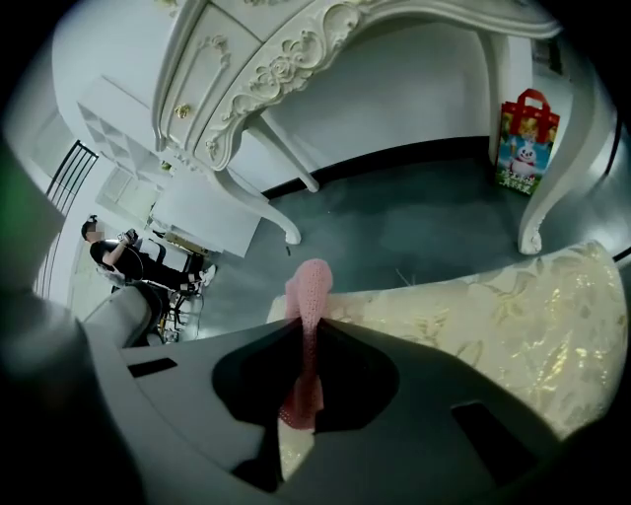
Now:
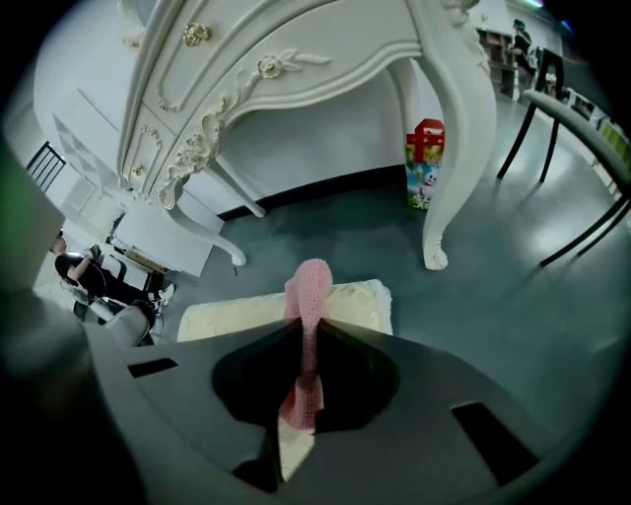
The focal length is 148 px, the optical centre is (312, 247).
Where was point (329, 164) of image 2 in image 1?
[405, 128]
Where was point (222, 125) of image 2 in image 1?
[361, 21]
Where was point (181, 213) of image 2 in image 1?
[231, 179]
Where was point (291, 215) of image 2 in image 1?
[353, 188]
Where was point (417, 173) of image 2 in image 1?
[510, 145]
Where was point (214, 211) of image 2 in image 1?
[258, 188]
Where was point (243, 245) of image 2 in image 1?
[296, 221]
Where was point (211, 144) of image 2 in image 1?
[328, 47]
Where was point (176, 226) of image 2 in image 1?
[225, 195]
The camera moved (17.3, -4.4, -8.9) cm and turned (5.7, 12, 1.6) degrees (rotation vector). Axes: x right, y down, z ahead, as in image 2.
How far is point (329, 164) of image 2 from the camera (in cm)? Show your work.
Match in image 1: (405, 128)
Lens distortion: too large to triangulate
Estimated depth ≈ 65.0 cm
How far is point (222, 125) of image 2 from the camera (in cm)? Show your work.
Match in image 1: (361, 21)
Lens distortion: too large to triangulate
Estimated depth ≈ 17.5 cm
